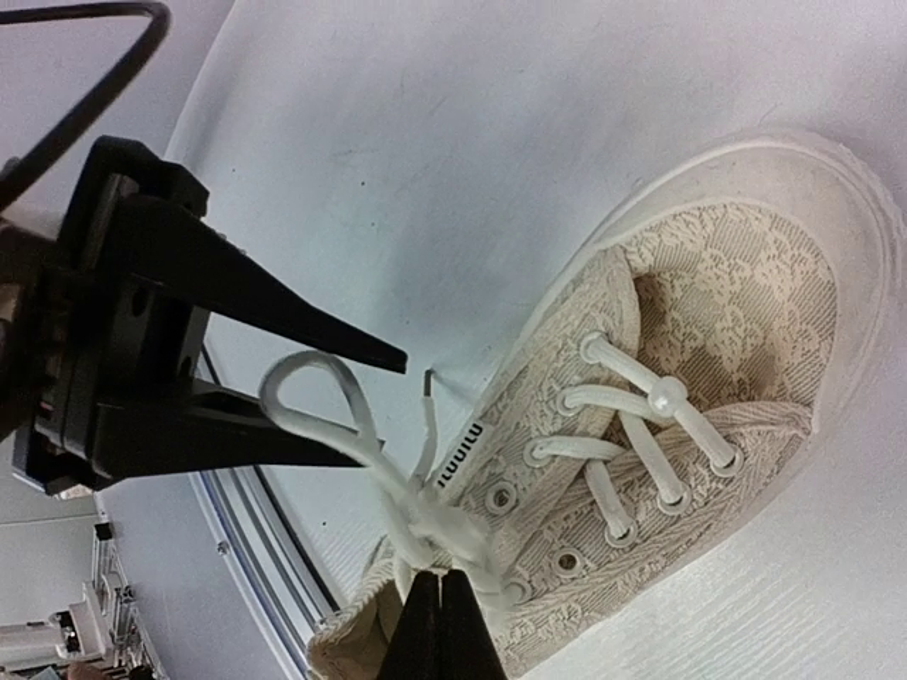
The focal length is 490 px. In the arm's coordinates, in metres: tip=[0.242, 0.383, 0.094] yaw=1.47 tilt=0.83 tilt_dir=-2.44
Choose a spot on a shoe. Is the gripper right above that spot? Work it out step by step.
Shoe: pixel (695, 353)
Going straight down, the gripper lands at: (515, 551)
Error right in the picture ~ 0.037 m
Error up in the picture ~ 0.049 m
Picture right, in the arm's axes = (cos(yaw), sin(yaw)) = (cos(1.47), sin(1.47)) = (0.101, 0.995)
Picture up, in the arm's axes = (-sin(yaw), cos(yaw)) = (-0.995, 0.101)
Move = error right * picture right + error up * picture up = 0.037 * (0.101, 0.995) + 0.049 * (-0.995, 0.101) = (-0.045, 0.042) m
New position = tip + move = (0.242, 0.383) + (-0.045, 0.042) = (0.197, 0.425) m
Distance to move = sqrt((-0.045)**2 + 0.042**2) = 0.062 m
Lined up (within 0.02 m)? 0.062 >= 0.02, so no
